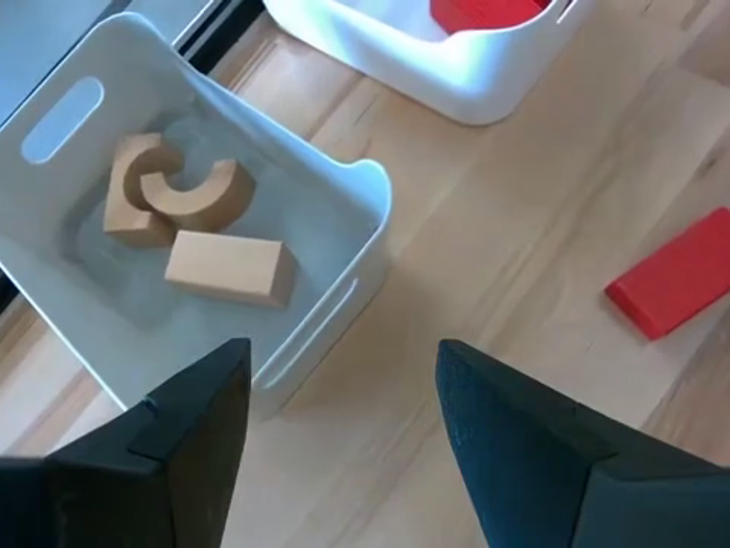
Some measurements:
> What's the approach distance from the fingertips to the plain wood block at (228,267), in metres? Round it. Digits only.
0.15
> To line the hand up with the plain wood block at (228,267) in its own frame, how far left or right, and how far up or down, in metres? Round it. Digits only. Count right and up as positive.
-0.05, -0.03
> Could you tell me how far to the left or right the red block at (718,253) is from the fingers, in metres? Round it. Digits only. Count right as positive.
0.17
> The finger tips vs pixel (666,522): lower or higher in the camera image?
higher
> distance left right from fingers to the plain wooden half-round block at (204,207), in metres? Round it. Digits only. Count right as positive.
-0.07
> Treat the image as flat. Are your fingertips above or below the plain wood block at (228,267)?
below
